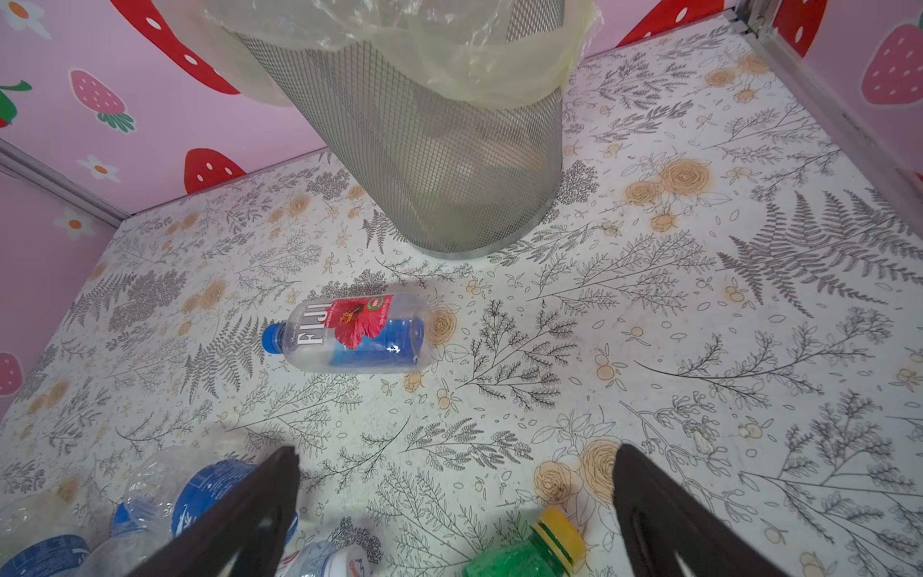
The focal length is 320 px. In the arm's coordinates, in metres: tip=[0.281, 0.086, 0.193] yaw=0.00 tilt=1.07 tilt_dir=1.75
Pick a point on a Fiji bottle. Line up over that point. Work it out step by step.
Fiji bottle: at (363, 333)
Spot straight below the gripper: (532, 493)
Error right in the picture ≈ -0.122 m
Error up in the picture ≈ 0.107 m
Picture right, in the arm's axes = (cos(yaw), sin(yaw)) = (cos(0.00), sin(0.00)) = (1.000, 0.000)
Picture up, in the arm's axes = (-sin(yaw), cos(yaw)) = (0.000, 1.000)
Move = error right · picture right + error up · picture up = -0.122 · (1.000, 0.000) + 0.107 · (0.000, 1.000) = (-0.122, 0.107) m
Goal = tip + move = (0.281, 0.086) + (-0.122, 0.107) = (0.159, 0.193) m
Length of the move = √((-0.122)² + 0.107²) = 0.162 m
Lined up to begin with (within 0.02 m)? 0.162 ≥ 0.02, so no
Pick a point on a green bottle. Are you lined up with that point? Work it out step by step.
Green bottle: at (549, 554)
Spot straight below the gripper: (532, 493)
Error right in the picture ≈ 0.010 m
Error up in the picture ≈ -0.031 m
Picture right, in the arm's axes = (cos(yaw), sin(yaw)) = (cos(0.00), sin(0.00)) = (1.000, 0.000)
Picture up, in the arm's axes = (-sin(yaw), cos(yaw)) = (0.000, 1.000)
Move = error right · picture right + error up · picture up = 0.010 · (1.000, 0.000) + (-0.031) · (0.000, 1.000) = (0.010, -0.031) m
Goal = tip + move = (0.281, 0.086) + (0.010, -0.031) = (0.291, 0.055) m
Length of the move = √(0.010² + (-0.031)²) = 0.033 m
Lined up (within 0.02 m)? 0.033 ≥ 0.02, so no
